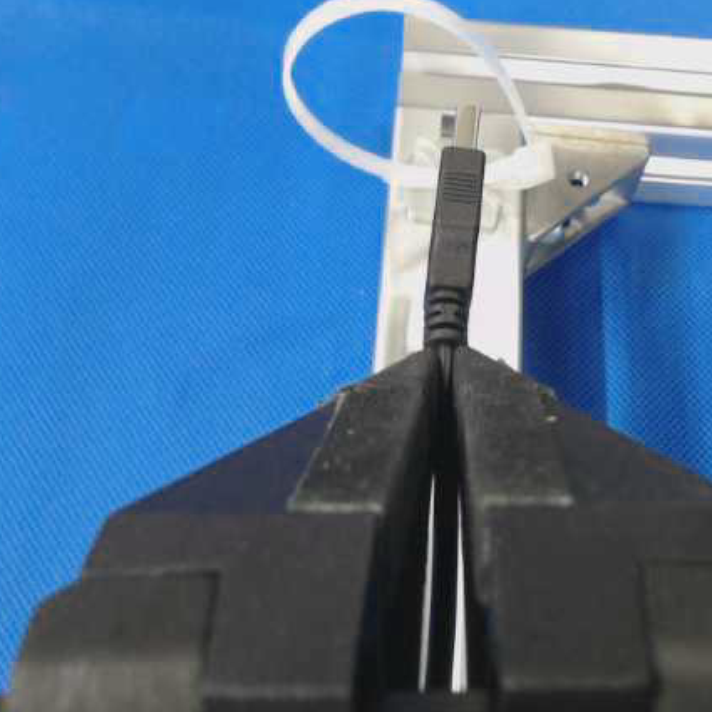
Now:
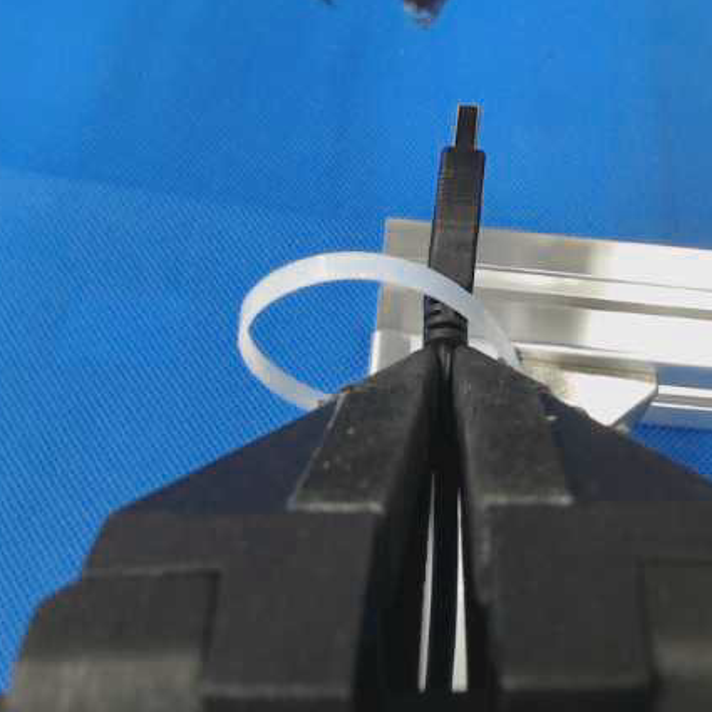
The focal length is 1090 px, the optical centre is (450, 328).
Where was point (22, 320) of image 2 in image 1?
[82, 116]
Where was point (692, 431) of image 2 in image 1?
[688, 210]
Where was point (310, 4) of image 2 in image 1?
out of view
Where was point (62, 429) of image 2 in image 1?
[123, 207]
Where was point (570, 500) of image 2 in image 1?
on the gripper
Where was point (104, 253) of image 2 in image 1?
[153, 59]
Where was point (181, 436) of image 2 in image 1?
[228, 213]
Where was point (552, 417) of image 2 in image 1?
on the gripper
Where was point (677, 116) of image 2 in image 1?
out of view
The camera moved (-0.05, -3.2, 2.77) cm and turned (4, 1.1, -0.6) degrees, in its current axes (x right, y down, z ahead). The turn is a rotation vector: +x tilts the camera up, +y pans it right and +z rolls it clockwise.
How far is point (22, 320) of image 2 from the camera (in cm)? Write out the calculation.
In image 1: (82, 116)
Lens distortion: small
With the camera's turn undone = (82, 116) rotated by (-4, -1.1, 0.6) degrees = (65, 189)
Disparity in y = 189 - 320 = -131 px
Pixels from centre = 189 - 328 = -139 px
Depth = (focal length * move down - pixels from centre * move ahead) / disparity = (1090 * (-3.2) - (-139) * 2.77) / (-131) = (-3488 - (-385.03)) / (-131) = -3102.97 / (-131) = 23.7 cm
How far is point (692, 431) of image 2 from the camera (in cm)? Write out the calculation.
In image 1: (688, 210)
Lens distortion: small
With the camera's turn undone = (688, 210) rotated by (-4, -1.1, 0.6) degrees = (666, 289)
Disparity in y = 289 - 431 = -142 px
Pixels from centre = 289 - 328 = -39 px
Depth = (focal length * move down - pixels from centre * move ahead) / disparity = (1090 * (-3.2) - (-39) * 2.77) / (-142) = (-3488 - (-108.03)) / (-142) = -3379.97 / (-142) = 23.8 cm
